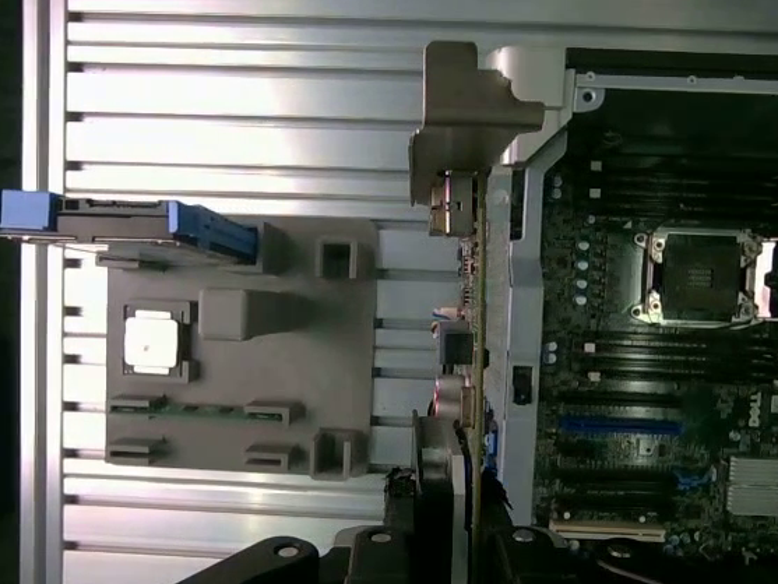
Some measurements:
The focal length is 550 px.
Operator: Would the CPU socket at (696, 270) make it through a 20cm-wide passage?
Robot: Yes
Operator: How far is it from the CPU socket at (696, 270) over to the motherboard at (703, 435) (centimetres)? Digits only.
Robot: 12.7
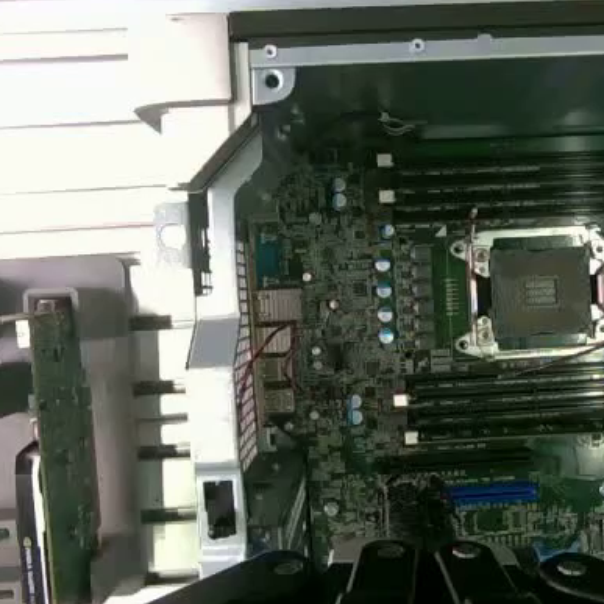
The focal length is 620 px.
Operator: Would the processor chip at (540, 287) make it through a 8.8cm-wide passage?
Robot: Yes
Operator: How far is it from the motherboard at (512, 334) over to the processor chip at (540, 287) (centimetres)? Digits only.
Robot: 3.2
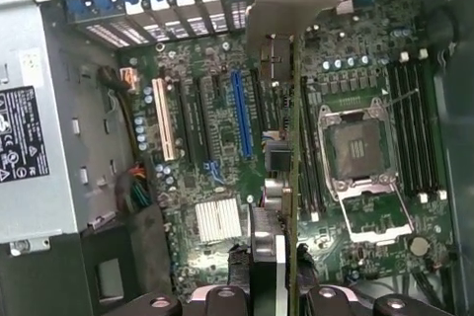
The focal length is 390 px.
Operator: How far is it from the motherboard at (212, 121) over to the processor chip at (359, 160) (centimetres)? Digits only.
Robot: 16.2
